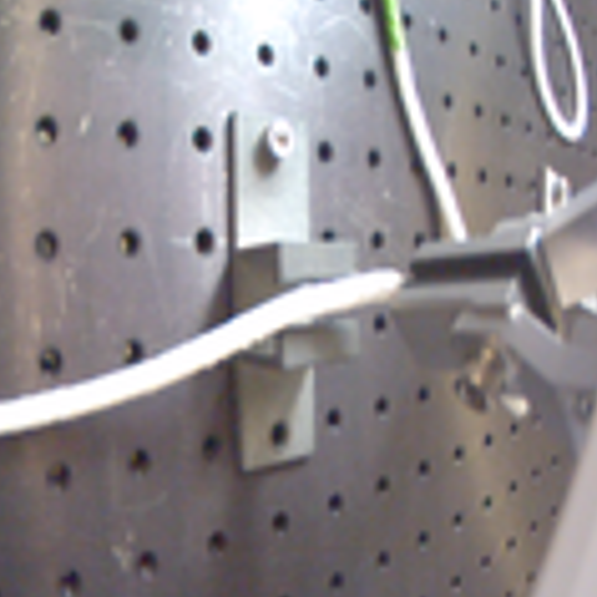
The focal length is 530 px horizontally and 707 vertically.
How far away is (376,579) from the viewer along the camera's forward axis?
0.667ft

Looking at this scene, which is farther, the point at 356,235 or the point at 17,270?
the point at 356,235

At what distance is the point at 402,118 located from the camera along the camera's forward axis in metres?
0.213

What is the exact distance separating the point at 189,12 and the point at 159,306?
0.071 metres

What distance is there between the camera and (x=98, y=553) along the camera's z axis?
0.458 feet

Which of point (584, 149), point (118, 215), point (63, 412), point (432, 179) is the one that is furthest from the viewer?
point (584, 149)

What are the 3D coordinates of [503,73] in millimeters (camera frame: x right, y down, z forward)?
(109, -91, 261)

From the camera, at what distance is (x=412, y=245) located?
0.215 metres

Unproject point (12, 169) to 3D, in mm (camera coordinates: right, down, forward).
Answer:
(-77, -26, 127)

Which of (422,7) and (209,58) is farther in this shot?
(422,7)

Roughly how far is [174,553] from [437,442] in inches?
4.81

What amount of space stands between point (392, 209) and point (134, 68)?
0.355ft

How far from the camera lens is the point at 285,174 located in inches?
6.87

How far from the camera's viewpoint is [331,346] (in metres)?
0.155

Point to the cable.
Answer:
(129, 381)

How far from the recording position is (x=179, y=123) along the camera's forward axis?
15.6 centimetres

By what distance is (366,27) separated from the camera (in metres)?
0.202

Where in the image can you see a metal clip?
[280,290]

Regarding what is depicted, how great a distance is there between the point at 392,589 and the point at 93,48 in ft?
0.622
